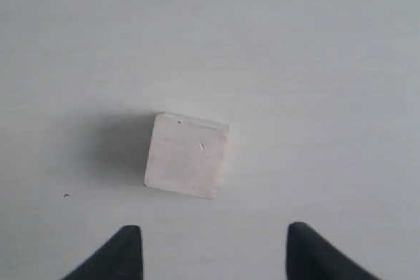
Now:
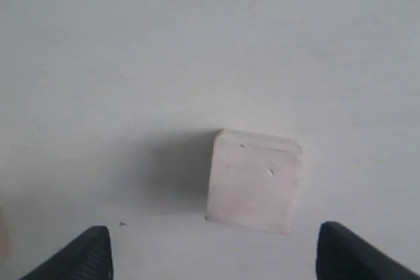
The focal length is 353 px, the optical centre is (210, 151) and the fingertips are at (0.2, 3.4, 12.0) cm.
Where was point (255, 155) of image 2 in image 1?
[189, 131]
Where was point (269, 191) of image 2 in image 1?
[199, 161]
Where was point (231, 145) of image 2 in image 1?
[169, 121]
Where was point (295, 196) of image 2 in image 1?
[221, 166]
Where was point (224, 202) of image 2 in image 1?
[160, 169]
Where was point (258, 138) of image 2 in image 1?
[194, 119]
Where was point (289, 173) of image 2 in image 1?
[217, 147]
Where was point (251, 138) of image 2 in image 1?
[186, 118]
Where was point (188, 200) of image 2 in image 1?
[127, 174]
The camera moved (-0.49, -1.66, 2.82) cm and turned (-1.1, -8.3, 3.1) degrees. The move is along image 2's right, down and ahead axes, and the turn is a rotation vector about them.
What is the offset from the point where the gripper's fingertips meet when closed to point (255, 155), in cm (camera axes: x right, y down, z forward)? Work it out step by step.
Same point in image 1: (189, 131)
Lens distortion: small
Without the rotation = (189, 131) rotated by (1.1, 8.3, -3.1) degrees = (239, 124)
Parallax in y = 124 - 155 = -31 px
Pixels from centre = 124 - 151 = -27 px
Depth = (focal length * move down - pixels from centre * move ahead) / parallax = (353 * (-1.66) - (-27) * 2.82) / (-31) = (-585.98 - (-76.14)) / (-31) = -509.84 / (-31) = 16.4 cm
Right of the camera = (x - centre x) * depth / focal length = (255 - 210) * 16.4 / 353 = 2.1 cm
Down from the camera = (y - centre y) * depth / focal length = (155 - 151) * 16.4 / 353 = 0.2 cm
Offset = (right, down, depth) - fingertips = (2.1, 0.2, 16.4) - (0.2, 3.4, 12.0) = (1.9, -3.2, 4.4) cm
Is that point where the fingertips would close? no
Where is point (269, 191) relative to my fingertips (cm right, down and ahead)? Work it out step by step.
Same point in image 1: (199, 161)
Lens distortion: small
Without the rotation = (199, 161) rotated by (1.1, 8.3, -3.1) degrees = (251, 153)
Parallax in y = 153 - 191 = -38 px
Pixels from centre = 153 - 151 = 2 px
Depth = (focal length * move down - pixels from centre * move ahead) / parallax = (353 * (-1.66) - 2 * 2.82) / (-38) = (-585.98 - 5.64) / (-38) = -591.62 / (-38) = 15.6 cm
Right of the camera = (x - centre x) * depth / focal length = (269 - 210) * 15.6 / 353 = 2.6 cm
Down from the camera = (y - centre y) * depth / focal length = (191 - 151) * 15.6 / 353 = 1.8 cm
Offset = (right, down, depth) - fingertips = (2.6, 1.8, 15.6) - (0.2, 3.4, 12.0) = (2.4, -1.6, 3.6) cm
Is that point where the fingertips would close? no
